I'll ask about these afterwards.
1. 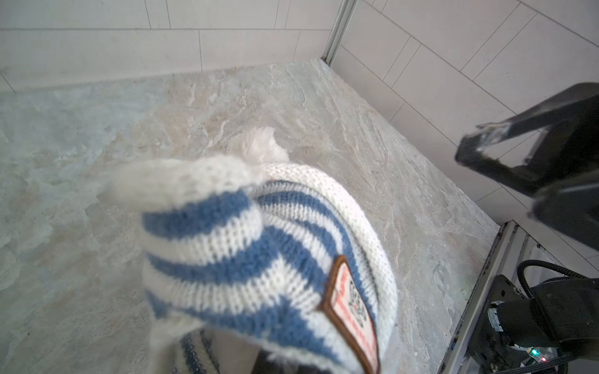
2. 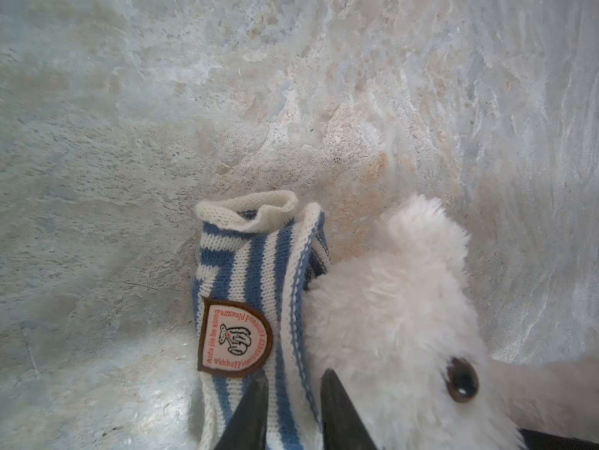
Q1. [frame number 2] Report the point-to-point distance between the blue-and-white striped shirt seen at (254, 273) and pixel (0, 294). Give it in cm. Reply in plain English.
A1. Approximately 12.0 cm.

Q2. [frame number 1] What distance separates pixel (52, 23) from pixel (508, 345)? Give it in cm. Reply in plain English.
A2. I'd say 88.8 cm.

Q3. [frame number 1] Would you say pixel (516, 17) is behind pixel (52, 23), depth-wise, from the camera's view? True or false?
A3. True

